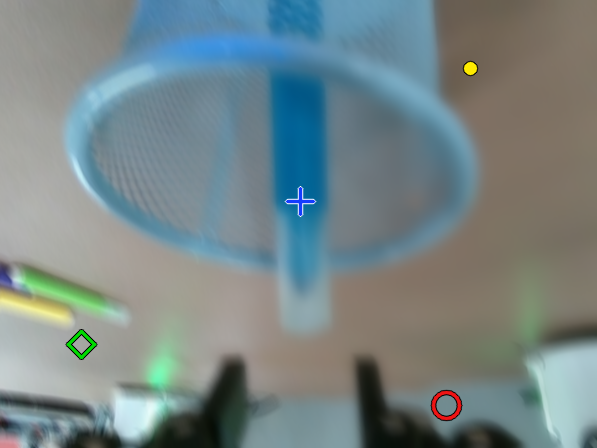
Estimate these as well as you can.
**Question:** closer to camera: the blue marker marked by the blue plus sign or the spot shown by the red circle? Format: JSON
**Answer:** {"result": "blue marker marked by the blue plus sign"}

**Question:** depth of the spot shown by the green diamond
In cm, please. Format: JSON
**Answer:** {"result_cm": 78.0}

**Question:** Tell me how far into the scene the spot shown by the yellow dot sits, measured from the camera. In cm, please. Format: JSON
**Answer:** {"result_cm": 19.3}

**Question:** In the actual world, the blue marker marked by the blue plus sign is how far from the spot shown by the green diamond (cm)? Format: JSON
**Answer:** {"result_cm": 76.1}

